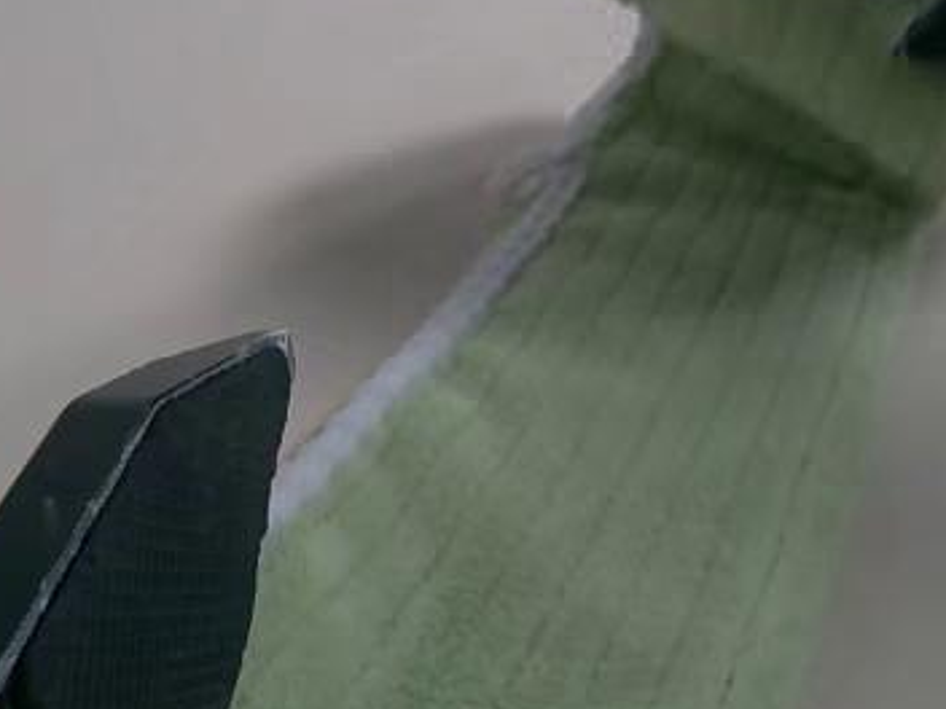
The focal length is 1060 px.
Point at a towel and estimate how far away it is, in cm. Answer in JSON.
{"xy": [549, 559], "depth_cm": 20.9}
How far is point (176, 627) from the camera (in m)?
0.07
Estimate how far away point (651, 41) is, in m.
0.33
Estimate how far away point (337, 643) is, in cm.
19.0
